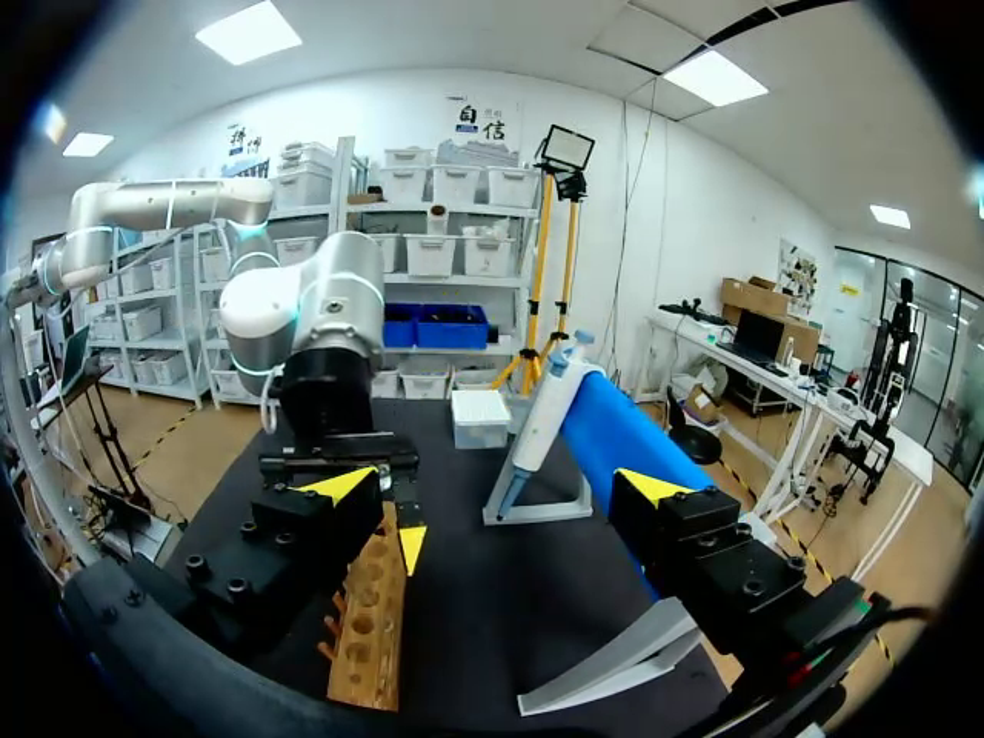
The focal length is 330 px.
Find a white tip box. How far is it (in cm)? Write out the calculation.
Location: (478, 414)
Edges: (452, 418), (511, 418)
Apparent size = 511 - 452 = 59 px
Physical size ≈ 10.8 cm
Depth = focal length * physical size / apparent size = 330 * 10.8 / 59 = 60.4 cm
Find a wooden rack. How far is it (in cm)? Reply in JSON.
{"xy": [368, 615], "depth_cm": 19.5}
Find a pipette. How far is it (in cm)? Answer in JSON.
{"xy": [540, 423], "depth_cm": 29.0}
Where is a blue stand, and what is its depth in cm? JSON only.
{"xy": [631, 452], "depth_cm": 19.5}
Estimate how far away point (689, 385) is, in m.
2.39
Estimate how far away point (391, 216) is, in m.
2.00
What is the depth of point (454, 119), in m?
1.90
